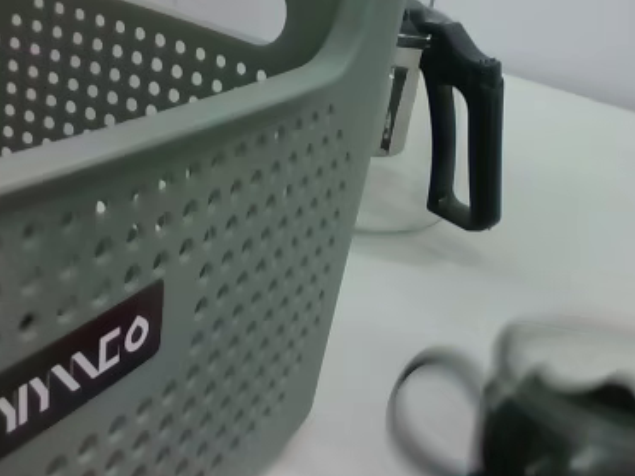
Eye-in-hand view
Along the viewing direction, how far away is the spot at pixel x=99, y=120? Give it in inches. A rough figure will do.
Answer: about 18 inches
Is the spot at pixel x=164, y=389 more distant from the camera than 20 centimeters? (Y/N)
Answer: Y
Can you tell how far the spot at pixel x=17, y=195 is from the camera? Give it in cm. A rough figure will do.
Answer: about 19 centimeters
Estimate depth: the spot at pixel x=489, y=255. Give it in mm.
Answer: about 586 millimeters
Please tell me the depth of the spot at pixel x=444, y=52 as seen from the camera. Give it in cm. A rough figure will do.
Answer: about 53 centimeters
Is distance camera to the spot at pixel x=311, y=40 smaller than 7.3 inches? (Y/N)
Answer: N
